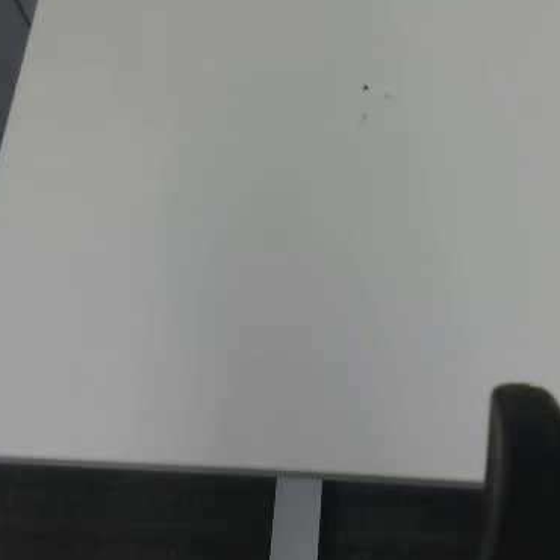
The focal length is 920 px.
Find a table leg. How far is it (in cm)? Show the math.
Pixel: (294, 538)
Endpoints: (272, 533), (319, 536)
Apparent span = √((319 - 272)² + (536 - 533)²) = 47 px
Actual span ≈ 6.5 cm
Depth = focal length × actual span / apparent span = 920 × 6.5 / 47 = 127.2 cm
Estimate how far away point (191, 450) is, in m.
0.478
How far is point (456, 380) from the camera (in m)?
0.486
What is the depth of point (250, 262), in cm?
52.3
